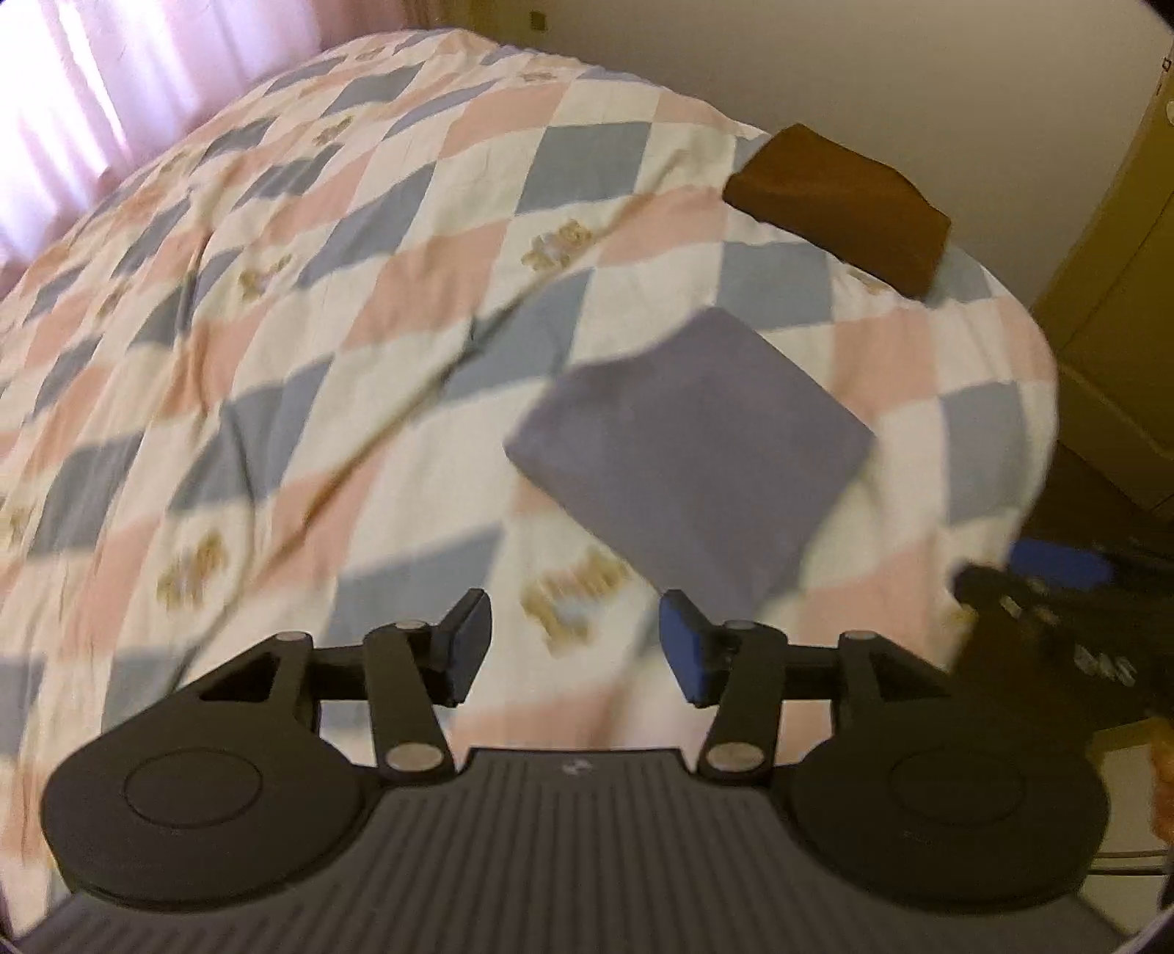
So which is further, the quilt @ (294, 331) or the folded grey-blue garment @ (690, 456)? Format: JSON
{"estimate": "quilt"}
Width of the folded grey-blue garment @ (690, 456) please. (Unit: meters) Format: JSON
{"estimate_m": 0.205}
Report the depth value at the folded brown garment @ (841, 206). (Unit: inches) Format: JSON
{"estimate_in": 20.7}
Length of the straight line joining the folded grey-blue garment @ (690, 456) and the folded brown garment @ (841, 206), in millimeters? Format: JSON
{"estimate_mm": 394}
